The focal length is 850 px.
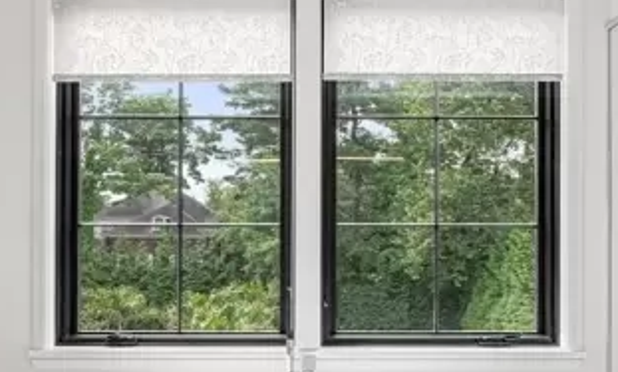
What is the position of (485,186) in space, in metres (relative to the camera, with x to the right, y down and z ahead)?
(0.67, 0.00, 3.23)

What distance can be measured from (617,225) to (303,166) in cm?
114

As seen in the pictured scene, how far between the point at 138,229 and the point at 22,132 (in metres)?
0.54

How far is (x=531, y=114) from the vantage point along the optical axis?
3250mm

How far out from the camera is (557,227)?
317 centimetres

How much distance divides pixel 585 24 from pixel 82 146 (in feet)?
6.28

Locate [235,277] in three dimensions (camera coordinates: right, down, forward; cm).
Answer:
(-28, 35, 323)

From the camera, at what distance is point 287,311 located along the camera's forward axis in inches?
126

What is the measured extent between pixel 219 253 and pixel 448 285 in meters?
0.87

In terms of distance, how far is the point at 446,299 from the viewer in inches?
126

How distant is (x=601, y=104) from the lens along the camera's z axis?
3.12 metres

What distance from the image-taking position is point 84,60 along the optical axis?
3140 mm

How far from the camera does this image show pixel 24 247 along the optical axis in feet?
10.1

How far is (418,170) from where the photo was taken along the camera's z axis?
323cm

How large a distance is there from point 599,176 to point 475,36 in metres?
0.67

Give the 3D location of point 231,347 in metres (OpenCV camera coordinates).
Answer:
(-0.29, 0.59, 3.11)

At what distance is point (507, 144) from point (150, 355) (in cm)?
155

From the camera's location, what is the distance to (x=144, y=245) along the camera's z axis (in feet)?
10.6
